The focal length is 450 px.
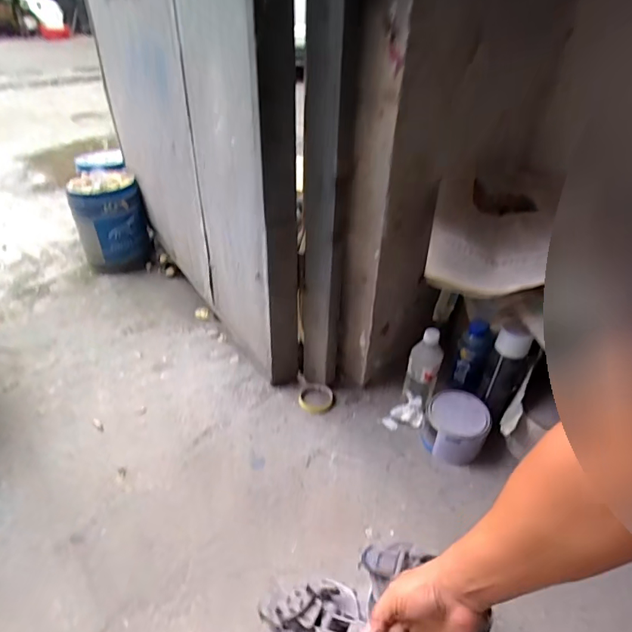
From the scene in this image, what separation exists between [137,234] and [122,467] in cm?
120.4

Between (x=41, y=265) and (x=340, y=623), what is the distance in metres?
2.006

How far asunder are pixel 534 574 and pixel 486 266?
60.1 centimetres

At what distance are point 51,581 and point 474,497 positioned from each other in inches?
30.65

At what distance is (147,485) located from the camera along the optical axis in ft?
3.008

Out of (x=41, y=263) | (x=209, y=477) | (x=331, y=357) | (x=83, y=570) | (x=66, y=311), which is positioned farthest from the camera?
(x=41, y=263)

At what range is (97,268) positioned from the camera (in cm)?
189.1

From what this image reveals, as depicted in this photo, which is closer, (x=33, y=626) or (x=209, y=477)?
(x=33, y=626)

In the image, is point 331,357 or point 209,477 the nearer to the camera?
point 209,477

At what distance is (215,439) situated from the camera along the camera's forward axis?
1025mm

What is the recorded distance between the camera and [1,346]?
59.54 inches

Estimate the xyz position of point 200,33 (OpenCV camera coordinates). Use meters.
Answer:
(-0.236, -0.575, 0.923)

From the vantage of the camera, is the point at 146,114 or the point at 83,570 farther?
the point at 146,114

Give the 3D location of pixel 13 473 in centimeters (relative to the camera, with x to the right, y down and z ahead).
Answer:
(-65.7, 34.1, 98.5)

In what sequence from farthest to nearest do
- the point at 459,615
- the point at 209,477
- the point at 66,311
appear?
the point at 66,311 → the point at 209,477 → the point at 459,615

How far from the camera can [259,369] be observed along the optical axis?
1239 millimetres

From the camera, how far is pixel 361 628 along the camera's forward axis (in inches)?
18.77

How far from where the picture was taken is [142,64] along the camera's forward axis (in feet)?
4.220

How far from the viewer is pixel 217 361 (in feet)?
4.305

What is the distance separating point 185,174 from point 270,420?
28.31 inches

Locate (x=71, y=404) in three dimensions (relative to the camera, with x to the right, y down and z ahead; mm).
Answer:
(-659, 238, 1220)

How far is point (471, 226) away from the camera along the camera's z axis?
3.113 ft

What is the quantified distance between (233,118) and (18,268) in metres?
1.553
